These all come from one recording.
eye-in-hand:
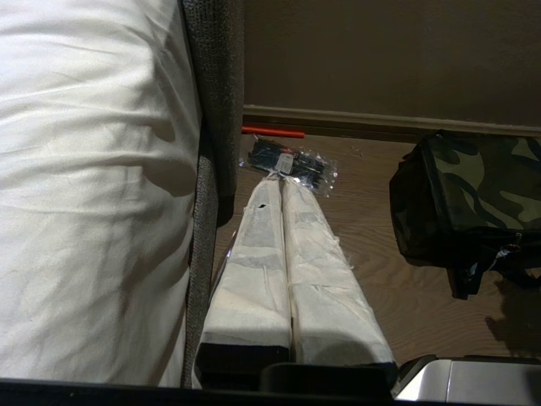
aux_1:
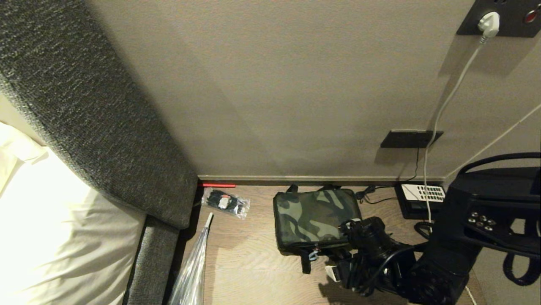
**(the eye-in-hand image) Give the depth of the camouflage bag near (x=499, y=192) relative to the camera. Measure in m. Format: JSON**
{"estimate_m": 0.681}

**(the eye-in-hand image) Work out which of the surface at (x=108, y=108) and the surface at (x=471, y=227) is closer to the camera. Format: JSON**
{"estimate": "surface at (x=108, y=108)"}

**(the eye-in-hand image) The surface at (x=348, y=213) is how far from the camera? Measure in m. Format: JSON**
{"estimate_m": 0.846}

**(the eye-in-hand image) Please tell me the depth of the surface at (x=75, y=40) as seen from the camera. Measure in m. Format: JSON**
{"estimate_m": 0.237}

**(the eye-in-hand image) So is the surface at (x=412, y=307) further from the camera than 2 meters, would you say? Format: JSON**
{"estimate": false}

